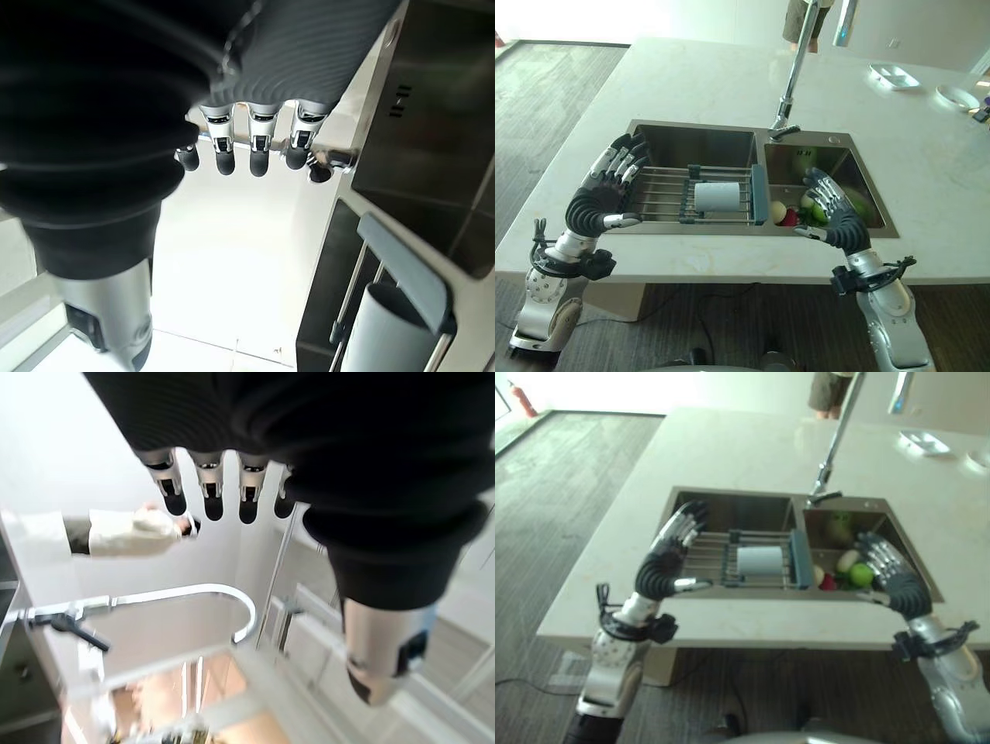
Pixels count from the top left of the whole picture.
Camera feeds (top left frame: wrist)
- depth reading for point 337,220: 51.0 cm
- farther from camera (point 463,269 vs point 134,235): point 463,269
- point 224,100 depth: 8.5 cm
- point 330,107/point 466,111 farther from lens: point 466,111
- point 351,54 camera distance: 6.9 cm
